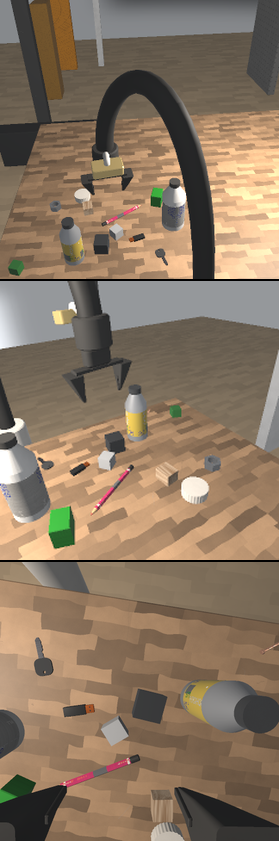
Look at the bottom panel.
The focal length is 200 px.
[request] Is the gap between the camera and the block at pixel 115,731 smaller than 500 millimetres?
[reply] Yes
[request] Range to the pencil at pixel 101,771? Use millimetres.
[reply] 293 millimetres
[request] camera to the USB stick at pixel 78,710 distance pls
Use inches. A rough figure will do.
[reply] 11 inches
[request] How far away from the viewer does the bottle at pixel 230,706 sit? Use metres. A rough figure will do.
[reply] 0.18 metres
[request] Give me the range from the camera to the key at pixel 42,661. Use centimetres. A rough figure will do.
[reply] 27 centimetres
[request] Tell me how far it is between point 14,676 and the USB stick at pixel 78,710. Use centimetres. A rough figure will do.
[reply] 11 centimetres
